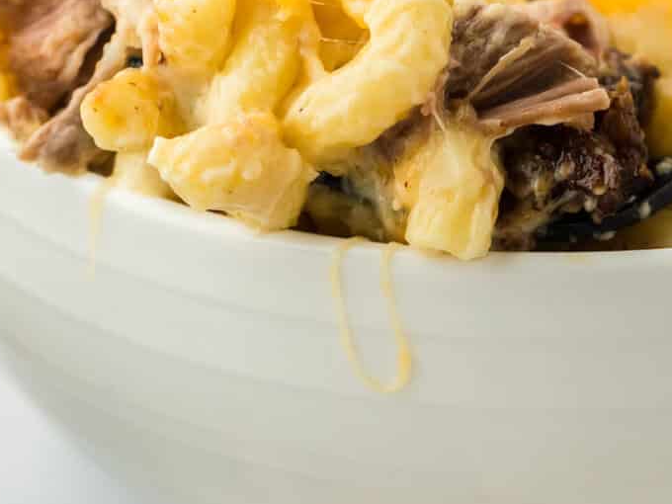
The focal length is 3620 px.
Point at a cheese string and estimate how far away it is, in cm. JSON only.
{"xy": [392, 321], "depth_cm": 48.1}
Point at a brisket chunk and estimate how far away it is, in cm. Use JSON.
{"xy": [577, 161], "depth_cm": 48.2}
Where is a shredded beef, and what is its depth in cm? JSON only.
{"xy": [35, 28], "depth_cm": 51.2}
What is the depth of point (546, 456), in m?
0.491
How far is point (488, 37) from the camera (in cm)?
48.3
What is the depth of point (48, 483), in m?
0.564
